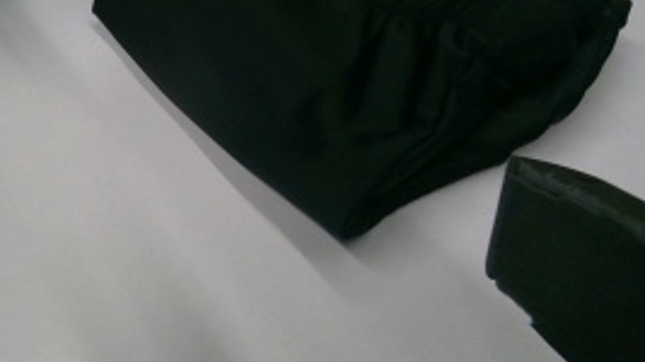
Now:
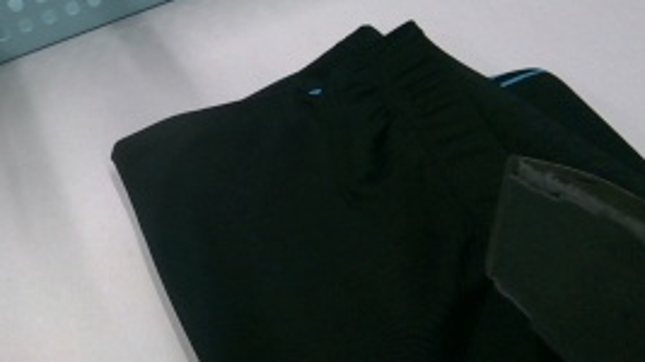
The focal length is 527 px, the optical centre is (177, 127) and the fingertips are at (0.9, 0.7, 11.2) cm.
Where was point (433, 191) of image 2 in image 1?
out of view
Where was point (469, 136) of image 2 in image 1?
out of view
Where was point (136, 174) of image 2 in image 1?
[115, 11]
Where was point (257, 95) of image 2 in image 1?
out of view
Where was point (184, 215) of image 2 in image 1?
[159, 28]
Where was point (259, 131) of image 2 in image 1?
out of view
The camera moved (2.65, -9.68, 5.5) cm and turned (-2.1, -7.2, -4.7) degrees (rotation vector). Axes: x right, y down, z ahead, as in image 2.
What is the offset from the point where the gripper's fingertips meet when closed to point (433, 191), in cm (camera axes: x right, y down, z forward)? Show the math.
Match in image 1: out of view, so can't triangulate
Depth by eye ≈ 20.0 cm
Right of the camera = (x - centre x) * depth / focal length = (433 - 177) * 20.0 / 527 = 9.7 cm
Down from the camera = (y - centre y) * depth / focal length = (191 - 127) * 20.0 / 527 = 2.4 cm
From the fingertips = (right, down, depth) - fingertips = (9.7, 2.4, 20.0) - (0.9, 0.7, 11.2) = (8.8, 1.7, 8.8) cm
Between the fingers? no
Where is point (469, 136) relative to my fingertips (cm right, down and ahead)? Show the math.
Match in image 1: out of view, so can't triangulate
Depth by eye ≈ 20.6 cm
Right of the camera = (x - centre x) * depth / focal length = (469 - 177) * 20.6 / 527 = 11.4 cm
Down from the camera = (y - centre y) * depth / focal length = (136 - 127) * 20.6 / 527 = 0.4 cm
From the fingertips = (right, down, depth) - fingertips = (11.4, 0.4, 20.6) - (0.9, 0.7, 11.2) = (10.5, -0.3, 9.4) cm
Between the fingers? no
